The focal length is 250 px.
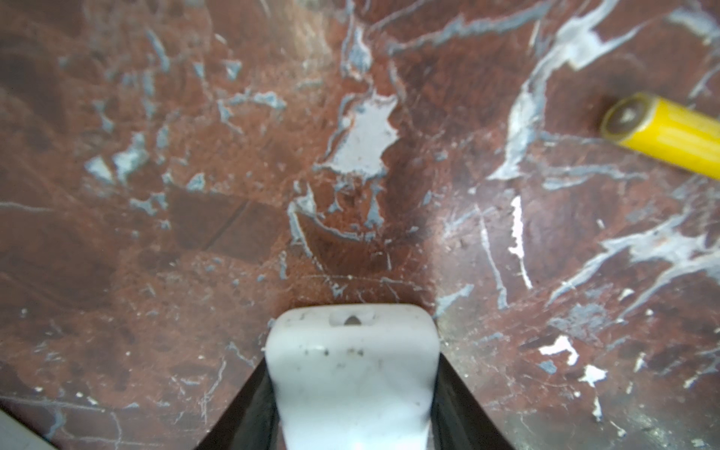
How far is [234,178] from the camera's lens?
69 mm

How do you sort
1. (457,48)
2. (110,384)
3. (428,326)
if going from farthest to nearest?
(110,384) > (428,326) > (457,48)

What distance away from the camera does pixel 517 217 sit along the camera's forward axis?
7.3 centimetres

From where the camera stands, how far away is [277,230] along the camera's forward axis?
7.5 cm

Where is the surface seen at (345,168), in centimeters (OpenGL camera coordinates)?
(-0.4, 1.4, -6.8)

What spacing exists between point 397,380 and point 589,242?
0.070 metres

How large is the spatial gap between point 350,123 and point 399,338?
0.191ft

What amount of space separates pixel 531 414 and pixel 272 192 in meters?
0.139

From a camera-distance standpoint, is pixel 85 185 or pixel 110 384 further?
pixel 110 384

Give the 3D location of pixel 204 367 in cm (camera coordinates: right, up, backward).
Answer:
(-6.1, -5.3, -9.9)

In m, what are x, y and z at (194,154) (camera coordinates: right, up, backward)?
(-0.043, 0.017, -0.066)

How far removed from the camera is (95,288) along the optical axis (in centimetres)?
8.4

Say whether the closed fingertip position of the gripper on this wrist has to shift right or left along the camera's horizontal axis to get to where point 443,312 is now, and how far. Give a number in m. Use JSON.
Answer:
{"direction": "right", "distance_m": 0.030}

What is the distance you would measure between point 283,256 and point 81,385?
0.108m

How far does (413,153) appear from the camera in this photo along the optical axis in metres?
0.066

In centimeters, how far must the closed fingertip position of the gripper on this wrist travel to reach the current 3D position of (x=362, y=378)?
1.9

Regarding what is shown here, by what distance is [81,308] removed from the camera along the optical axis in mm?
87

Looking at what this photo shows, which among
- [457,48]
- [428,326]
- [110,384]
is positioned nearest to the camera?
[457,48]

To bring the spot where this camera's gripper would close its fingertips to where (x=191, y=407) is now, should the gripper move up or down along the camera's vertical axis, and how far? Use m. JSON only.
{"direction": "down", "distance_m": 0.023}

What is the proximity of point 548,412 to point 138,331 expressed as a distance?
6.65 inches

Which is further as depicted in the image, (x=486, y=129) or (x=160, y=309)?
(x=160, y=309)

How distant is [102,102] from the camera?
0.061 m

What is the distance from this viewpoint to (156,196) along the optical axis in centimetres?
7.1

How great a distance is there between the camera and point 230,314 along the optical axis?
0.088 metres

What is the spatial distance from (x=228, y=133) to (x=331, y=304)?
57mm

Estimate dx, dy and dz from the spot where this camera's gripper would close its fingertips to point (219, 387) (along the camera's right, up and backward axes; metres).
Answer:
(-0.057, -0.012, -0.010)
